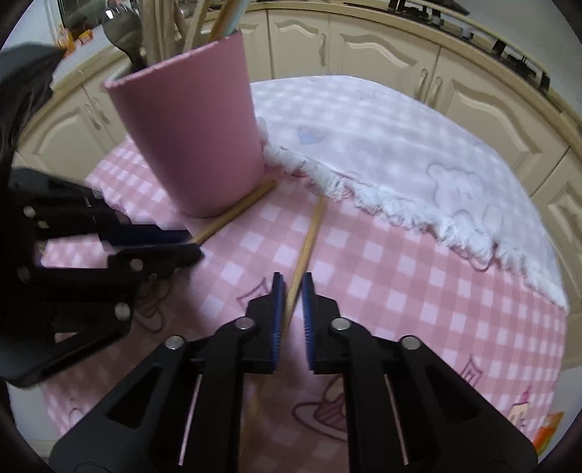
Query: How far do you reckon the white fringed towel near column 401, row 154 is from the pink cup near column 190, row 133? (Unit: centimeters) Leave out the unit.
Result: 16
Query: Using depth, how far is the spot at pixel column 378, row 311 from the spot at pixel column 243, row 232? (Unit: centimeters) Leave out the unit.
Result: 10
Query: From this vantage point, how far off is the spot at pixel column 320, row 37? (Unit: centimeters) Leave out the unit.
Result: 58
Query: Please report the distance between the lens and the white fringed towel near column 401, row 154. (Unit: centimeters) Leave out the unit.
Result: 17
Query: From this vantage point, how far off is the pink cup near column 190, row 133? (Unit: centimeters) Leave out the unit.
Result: 9
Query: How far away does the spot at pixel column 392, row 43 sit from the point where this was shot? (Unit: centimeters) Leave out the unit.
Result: 42
